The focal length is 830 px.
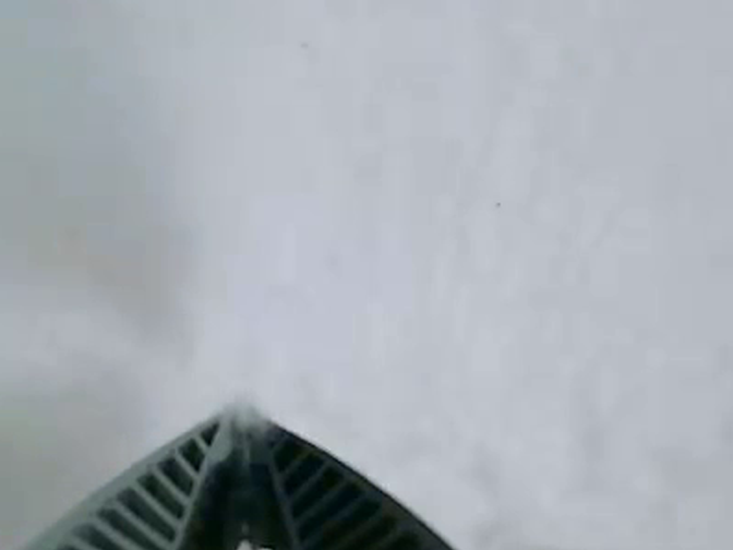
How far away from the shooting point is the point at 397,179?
0.465 ft

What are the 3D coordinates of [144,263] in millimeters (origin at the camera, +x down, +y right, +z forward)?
(-2, -39, 143)

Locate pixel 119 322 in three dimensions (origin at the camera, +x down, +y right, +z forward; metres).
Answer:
(0.008, -0.044, 0.146)

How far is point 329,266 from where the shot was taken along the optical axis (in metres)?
0.146

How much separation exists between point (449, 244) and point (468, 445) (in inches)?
1.57

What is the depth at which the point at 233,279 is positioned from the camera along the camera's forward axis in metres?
0.145

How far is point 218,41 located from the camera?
0.435 feet

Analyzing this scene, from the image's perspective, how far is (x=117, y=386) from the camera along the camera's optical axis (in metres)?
0.150

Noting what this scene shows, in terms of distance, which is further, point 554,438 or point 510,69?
point 554,438

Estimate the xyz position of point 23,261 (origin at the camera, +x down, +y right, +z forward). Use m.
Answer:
(-0.002, -0.060, 0.141)

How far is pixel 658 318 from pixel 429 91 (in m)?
0.058

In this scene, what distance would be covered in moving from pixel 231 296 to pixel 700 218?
3.21 inches

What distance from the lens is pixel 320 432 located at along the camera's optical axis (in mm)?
156

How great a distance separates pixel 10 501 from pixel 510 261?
0.105m

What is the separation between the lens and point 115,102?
13.4cm

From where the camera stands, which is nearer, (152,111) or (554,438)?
(152,111)

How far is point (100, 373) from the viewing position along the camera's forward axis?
5.87 inches

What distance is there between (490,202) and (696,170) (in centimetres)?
3.4

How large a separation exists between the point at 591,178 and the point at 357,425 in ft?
0.198

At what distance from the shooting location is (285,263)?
0.145 meters

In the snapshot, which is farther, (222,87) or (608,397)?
(608,397)
